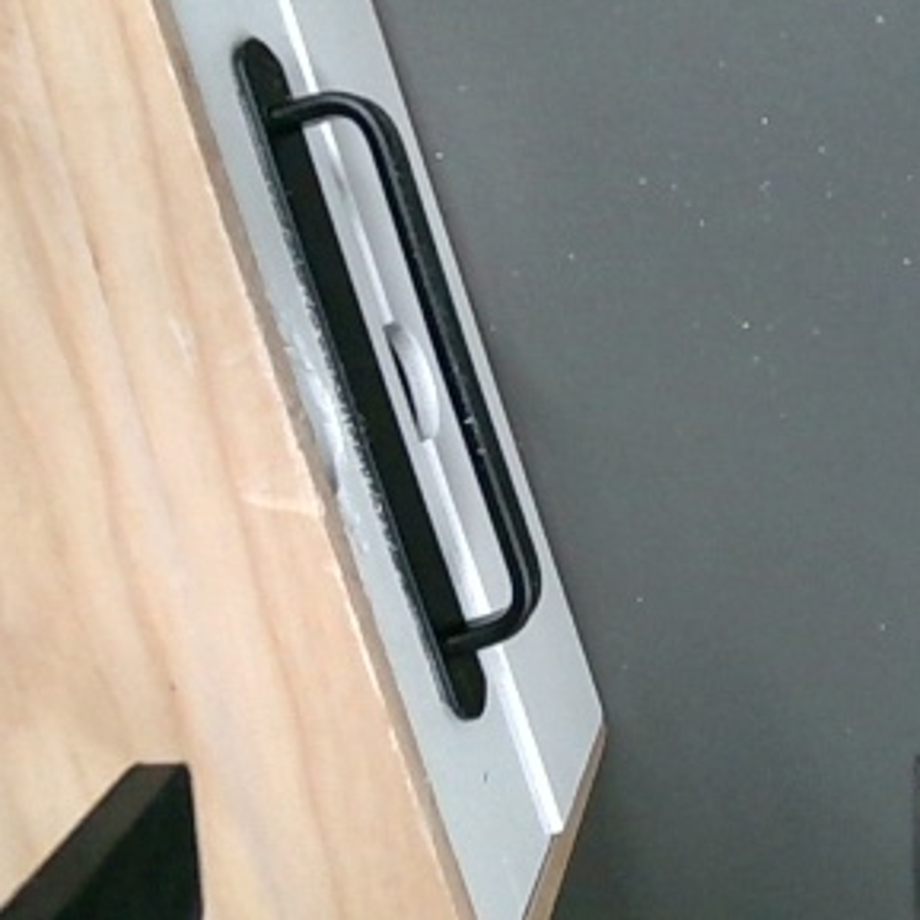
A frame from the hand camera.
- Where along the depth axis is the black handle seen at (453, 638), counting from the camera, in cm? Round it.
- 36 centimetres
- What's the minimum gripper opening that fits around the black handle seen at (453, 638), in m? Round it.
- 0.04 metres
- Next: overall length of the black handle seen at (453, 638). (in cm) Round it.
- 17 centimetres
